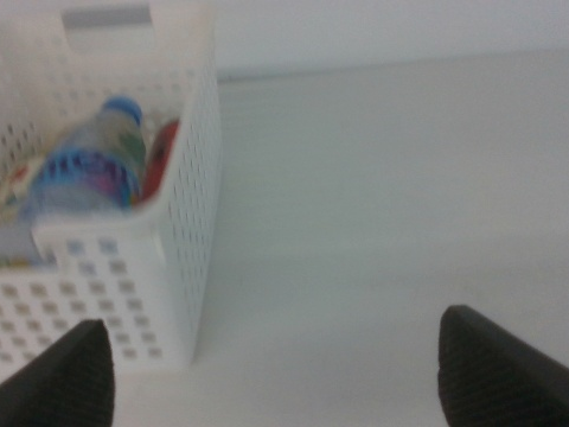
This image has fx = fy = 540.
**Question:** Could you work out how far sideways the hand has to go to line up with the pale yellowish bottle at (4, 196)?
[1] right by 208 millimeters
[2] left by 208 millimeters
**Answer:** 2

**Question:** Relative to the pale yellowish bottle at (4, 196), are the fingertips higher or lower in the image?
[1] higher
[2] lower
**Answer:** 2

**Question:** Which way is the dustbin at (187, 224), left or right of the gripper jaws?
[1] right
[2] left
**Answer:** 2

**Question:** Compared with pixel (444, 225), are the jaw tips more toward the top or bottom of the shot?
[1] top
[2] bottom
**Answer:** 2

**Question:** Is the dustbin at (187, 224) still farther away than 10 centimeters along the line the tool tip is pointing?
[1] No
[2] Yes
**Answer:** 2

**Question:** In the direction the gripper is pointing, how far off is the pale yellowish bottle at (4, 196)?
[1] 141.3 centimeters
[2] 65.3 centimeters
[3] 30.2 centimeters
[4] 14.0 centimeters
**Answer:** 3

